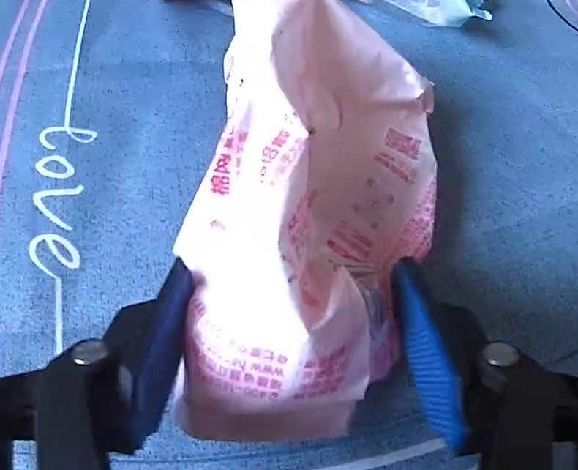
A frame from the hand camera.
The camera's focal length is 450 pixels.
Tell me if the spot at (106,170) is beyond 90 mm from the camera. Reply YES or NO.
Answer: YES
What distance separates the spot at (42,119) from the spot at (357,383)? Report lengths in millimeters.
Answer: 163 mm
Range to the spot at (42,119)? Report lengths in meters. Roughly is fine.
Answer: 0.17 m
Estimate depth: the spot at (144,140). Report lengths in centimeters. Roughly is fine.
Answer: 17 cm
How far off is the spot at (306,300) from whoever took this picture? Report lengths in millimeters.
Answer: 94 mm
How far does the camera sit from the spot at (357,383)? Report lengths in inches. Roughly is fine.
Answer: 4 in
